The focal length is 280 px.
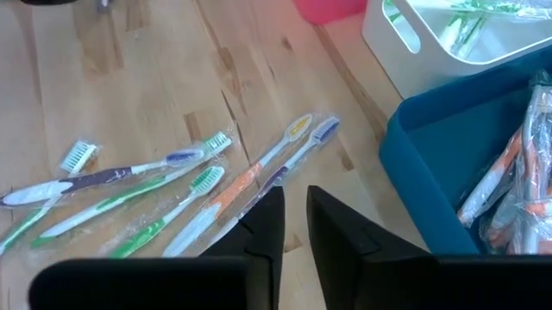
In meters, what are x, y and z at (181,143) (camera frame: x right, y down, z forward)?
(-0.088, -0.010, 0.266)

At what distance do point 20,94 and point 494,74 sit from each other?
0.442m

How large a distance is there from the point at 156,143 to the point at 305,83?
157 mm

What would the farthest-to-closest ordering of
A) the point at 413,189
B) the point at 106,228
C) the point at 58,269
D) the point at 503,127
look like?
the point at 503,127 → the point at 106,228 → the point at 413,189 → the point at 58,269

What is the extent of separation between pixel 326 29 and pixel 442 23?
0.113m

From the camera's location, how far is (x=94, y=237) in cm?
23.5

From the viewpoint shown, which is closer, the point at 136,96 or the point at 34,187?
the point at 34,187

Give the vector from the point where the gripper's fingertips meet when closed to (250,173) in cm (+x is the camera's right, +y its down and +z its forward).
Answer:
(-3.2, -0.1, 14.4)

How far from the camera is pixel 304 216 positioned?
0.239 metres

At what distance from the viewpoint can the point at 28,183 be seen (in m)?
0.253

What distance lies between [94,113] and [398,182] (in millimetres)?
292

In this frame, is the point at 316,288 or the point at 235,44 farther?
the point at 235,44

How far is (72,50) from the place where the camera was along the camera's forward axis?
1.004ft

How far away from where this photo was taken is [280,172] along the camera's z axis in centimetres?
25.1

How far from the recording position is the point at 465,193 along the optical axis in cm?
24.1

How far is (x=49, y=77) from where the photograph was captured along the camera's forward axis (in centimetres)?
29.4

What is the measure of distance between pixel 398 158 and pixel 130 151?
23.4 cm

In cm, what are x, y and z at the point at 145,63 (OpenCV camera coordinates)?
(-13.8, -9.7, 29.8)

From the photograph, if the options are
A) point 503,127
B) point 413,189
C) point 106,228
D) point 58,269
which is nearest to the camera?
point 58,269

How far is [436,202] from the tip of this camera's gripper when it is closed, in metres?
0.123

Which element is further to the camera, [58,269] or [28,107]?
[28,107]

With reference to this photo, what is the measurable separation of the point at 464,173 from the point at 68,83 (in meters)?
0.396

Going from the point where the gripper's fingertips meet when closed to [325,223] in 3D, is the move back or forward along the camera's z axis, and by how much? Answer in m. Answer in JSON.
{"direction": "back", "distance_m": 0.029}

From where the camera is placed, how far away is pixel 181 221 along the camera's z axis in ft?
0.783

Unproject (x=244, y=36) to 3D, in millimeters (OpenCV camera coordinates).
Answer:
(-33, -129, 309)

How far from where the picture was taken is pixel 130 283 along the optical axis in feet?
0.119

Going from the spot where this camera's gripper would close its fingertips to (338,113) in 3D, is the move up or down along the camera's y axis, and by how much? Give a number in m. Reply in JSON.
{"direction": "up", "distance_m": 0.058}
